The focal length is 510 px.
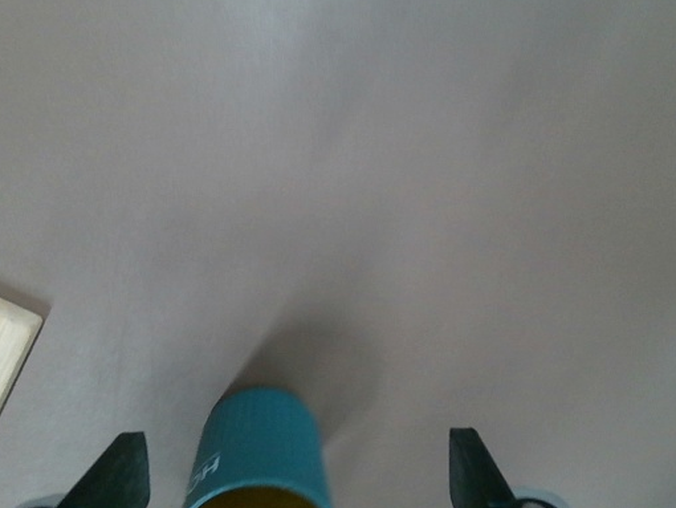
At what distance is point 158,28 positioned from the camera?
26.5cm

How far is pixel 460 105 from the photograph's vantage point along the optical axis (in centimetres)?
29.6

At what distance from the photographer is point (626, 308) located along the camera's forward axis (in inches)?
13.45

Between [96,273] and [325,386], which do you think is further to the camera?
[325,386]

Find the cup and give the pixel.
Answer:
[255,491]

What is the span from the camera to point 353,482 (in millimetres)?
343

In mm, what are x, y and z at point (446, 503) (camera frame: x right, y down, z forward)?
(75, 174, 357)

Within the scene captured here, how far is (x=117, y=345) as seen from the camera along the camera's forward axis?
0.986 feet

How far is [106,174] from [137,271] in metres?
0.056

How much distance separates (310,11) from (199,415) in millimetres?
245

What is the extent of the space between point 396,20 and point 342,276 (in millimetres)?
148

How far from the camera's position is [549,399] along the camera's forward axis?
35.0cm

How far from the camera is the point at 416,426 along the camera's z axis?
340 millimetres

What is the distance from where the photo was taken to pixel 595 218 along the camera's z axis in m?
0.323

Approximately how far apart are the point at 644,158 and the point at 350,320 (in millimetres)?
209

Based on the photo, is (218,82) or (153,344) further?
(153,344)

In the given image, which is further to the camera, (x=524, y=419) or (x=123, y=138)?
(x=524, y=419)

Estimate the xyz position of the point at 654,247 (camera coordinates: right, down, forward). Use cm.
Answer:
(20.6, -0.4, 33.4)
